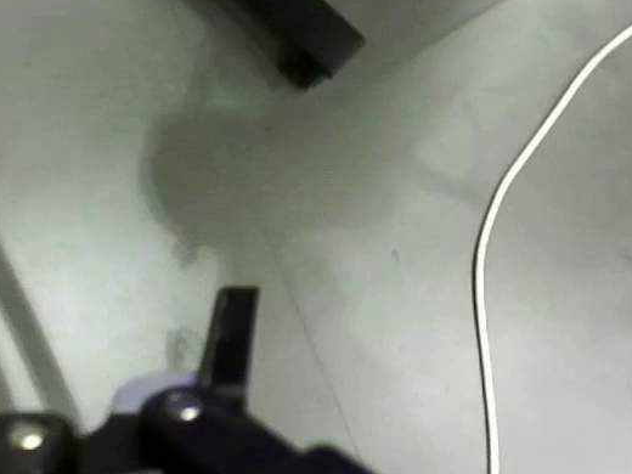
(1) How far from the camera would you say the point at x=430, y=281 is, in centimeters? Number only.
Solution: 107.8
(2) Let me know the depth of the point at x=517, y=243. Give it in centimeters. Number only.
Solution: 110.2
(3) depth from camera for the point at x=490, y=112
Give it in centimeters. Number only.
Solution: 111.5
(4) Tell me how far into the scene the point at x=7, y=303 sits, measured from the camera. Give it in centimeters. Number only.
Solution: 98.7
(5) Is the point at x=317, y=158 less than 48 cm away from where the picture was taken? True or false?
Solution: False.
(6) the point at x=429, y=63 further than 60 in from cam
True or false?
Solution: False.
